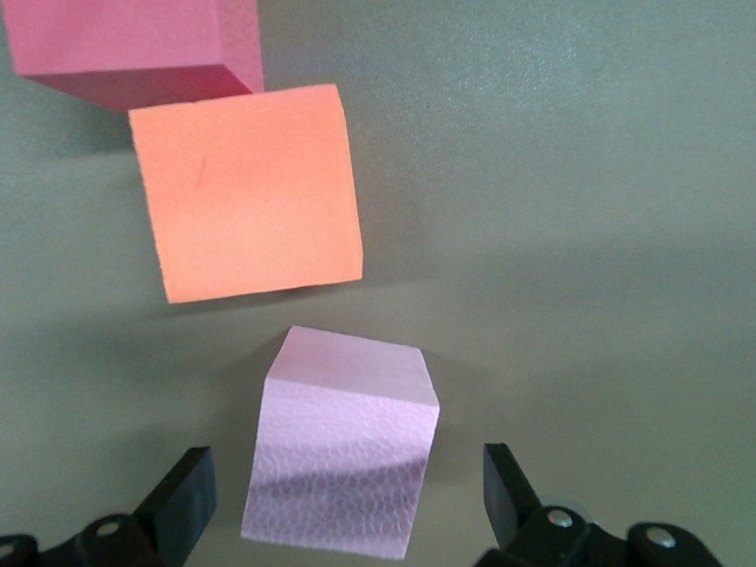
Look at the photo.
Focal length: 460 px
Measured from the fingertips in the gripper frame, the red block seen at [132, 50] lies 6cm left, 13cm up and 2cm back.
Measured from the fingertips in the gripper frame, the light pink block seen at [340, 438] lies 0cm left, 1cm up and 1cm back.
Measured from the fingertips in the gripper frame, the orange block seen at [245, 209] lies 3cm left, 9cm up and 1cm back.
